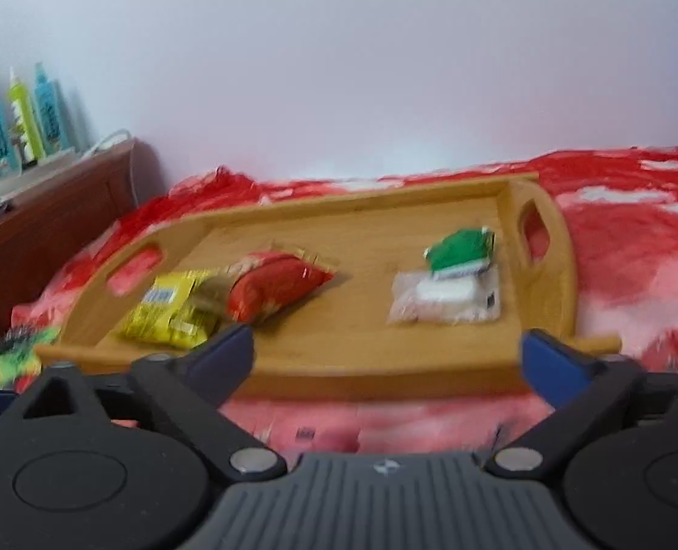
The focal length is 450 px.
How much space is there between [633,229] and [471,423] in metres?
0.229

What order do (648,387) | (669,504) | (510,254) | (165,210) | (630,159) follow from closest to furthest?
(669,504) → (648,387) → (510,254) → (630,159) → (165,210)

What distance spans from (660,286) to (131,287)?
0.412 meters

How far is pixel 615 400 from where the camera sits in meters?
0.070

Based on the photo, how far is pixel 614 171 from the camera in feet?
1.439

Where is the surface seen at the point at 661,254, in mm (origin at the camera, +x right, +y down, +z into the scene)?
(228, -9, 264)

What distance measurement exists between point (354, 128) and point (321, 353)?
0.472 m

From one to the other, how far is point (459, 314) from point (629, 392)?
0.554 ft

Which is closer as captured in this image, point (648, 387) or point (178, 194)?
point (648, 387)

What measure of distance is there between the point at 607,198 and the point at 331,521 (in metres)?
0.417

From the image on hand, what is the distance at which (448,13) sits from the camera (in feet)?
1.719

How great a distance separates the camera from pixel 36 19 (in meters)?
0.690

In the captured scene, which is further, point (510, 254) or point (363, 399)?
point (510, 254)

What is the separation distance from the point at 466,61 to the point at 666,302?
45.8 centimetres

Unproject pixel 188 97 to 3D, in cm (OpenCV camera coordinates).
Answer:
(-26.1, -29.2, 69.5)

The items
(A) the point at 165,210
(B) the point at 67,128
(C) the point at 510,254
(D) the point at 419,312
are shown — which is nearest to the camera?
(D) the point at 419,312

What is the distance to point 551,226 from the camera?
257mm

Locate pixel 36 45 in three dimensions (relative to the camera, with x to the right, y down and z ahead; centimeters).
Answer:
(-67.2, -45.8, 72.2)

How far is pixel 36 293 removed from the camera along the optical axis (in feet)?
1.745

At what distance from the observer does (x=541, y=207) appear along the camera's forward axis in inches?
11.28

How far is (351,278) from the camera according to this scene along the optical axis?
324mm

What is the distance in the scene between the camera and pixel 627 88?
1.631ft

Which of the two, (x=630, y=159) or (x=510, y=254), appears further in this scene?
(x=630, y=159)
